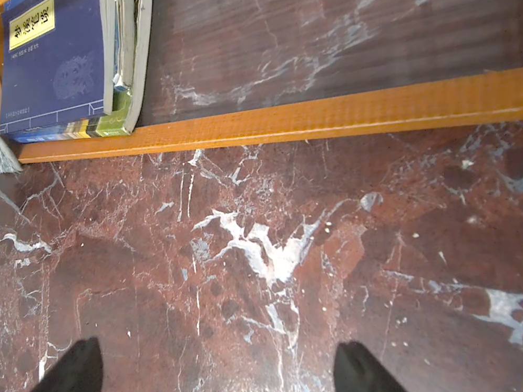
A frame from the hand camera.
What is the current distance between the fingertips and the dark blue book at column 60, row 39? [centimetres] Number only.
31.9

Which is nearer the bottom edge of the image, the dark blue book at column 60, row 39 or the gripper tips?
the gripper tips

